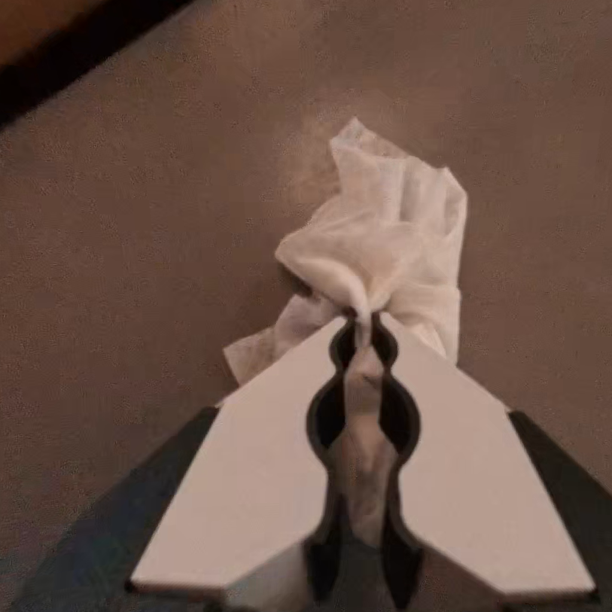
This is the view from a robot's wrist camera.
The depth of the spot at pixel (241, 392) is 10 centimetres.
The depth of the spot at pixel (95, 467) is 16 centimetres.
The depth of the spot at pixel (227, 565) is 6 centimetres.
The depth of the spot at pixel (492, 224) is 16 centimetres.
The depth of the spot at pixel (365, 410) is 14 centimetres.
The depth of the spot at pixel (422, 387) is 10 centimetres.
